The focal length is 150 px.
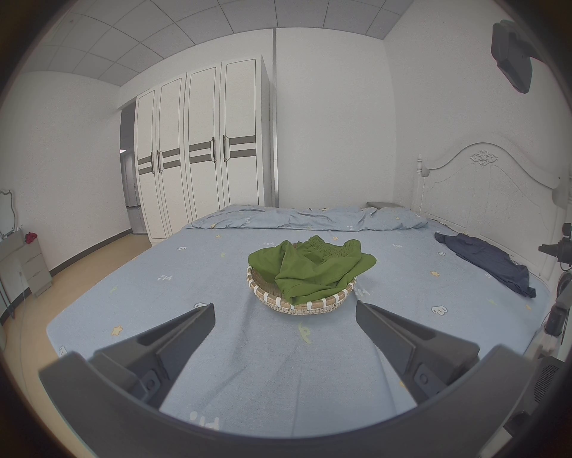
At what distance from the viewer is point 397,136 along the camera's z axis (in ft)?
4.991

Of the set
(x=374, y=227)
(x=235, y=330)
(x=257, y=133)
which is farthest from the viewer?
(x=257, y=133)

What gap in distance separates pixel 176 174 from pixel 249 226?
1150 millimetres

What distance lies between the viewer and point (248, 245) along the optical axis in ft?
2.242

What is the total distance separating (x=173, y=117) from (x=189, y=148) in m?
0.434

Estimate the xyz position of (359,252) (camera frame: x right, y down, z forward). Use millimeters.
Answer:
(180, 56, 353)

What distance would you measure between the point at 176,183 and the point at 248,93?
112.0 cm

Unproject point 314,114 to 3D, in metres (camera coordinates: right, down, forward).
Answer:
(0.343, -1.358, 1.557)

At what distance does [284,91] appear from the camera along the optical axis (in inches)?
57.49

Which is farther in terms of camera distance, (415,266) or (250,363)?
(415,266)

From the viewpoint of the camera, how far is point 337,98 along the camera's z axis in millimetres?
1464

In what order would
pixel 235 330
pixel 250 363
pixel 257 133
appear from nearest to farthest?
pixel 250 363
pixel 235 330
pixel 257 133

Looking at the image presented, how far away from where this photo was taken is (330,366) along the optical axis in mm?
200

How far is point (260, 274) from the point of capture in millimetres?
378

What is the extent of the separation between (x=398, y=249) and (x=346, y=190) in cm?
136.5

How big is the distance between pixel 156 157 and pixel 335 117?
6.914 feet

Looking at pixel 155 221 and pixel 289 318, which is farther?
pixel 155 221

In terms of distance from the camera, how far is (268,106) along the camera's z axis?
4.761ft

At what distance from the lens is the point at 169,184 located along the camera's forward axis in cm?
137.7

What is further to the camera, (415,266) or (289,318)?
(415,266)

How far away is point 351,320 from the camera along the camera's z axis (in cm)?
29.3

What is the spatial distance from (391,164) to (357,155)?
0.487 metres

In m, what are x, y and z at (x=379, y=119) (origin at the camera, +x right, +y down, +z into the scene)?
(1.186, -1.394, 1.502)
